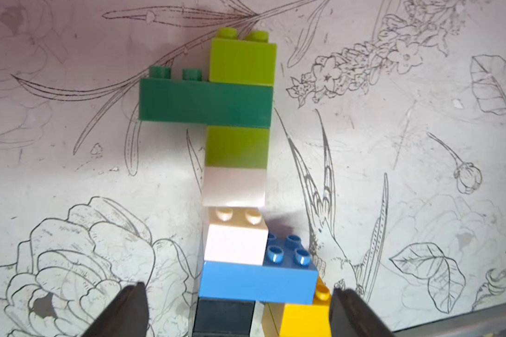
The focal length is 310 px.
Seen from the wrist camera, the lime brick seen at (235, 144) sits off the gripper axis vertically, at 1.1 cm up.
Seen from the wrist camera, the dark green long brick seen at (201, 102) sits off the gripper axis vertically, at 3.1 cm up.
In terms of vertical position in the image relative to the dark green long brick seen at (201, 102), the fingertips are further down.
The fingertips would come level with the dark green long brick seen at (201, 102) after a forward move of 7.7 cm.
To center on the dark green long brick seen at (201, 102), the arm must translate left.
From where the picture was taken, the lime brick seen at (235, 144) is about 15.6 cm away.
